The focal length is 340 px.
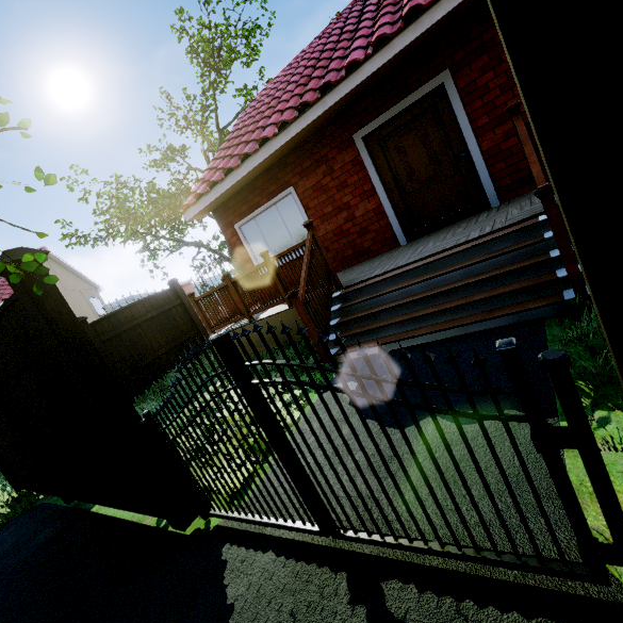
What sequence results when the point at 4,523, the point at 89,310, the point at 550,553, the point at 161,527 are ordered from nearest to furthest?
the point at 550,553, the point at 161,527, the point at 4,523, the point at 89,310

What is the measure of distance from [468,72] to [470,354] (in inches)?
177

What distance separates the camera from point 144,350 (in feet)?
29.4

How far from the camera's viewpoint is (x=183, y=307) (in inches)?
403

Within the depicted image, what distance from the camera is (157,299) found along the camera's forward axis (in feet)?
31.6

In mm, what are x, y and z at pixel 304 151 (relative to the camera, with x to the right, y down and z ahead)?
(-164, -3224, 6892)

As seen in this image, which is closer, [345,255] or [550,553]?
[550,553]

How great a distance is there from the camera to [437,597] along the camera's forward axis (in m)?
1.61

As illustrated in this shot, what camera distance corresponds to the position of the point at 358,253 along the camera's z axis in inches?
285

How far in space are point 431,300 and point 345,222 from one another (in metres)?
3.45

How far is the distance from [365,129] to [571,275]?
451 cm

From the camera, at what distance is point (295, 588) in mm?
1981

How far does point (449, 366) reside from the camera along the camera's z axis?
3.28m

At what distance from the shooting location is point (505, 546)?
5.48 ft

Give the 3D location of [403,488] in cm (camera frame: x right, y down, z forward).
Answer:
(60, 117, 227)

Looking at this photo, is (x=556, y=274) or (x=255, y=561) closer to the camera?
(x=255, y=561)

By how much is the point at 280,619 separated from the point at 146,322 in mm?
8677

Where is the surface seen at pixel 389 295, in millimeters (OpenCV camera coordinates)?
(1042, -216, 4642)

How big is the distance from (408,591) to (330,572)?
1.58 feet

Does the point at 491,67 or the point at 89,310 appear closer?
the point at 491,67

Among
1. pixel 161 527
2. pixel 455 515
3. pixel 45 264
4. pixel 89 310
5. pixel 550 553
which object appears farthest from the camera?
pixel 89 310

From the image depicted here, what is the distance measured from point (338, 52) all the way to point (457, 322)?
5580mm

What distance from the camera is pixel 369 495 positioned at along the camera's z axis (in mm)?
2346
